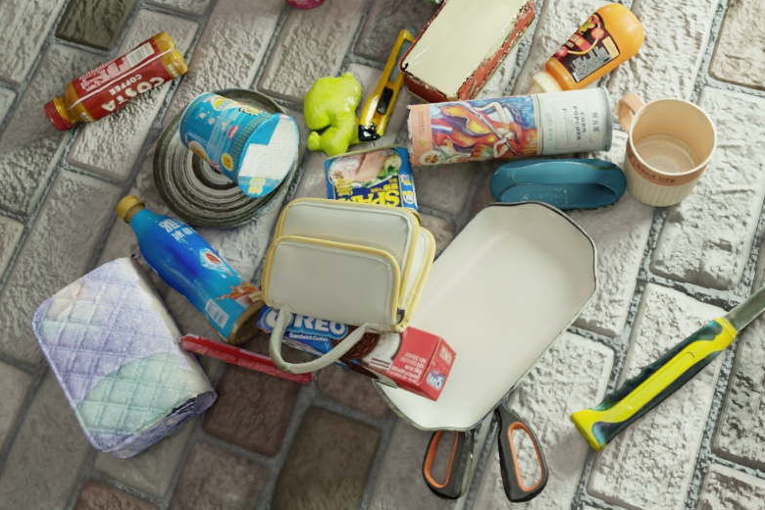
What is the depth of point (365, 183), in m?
0.972
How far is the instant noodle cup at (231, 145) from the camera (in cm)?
101.1
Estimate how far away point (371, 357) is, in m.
0.894
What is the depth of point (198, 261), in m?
0.974
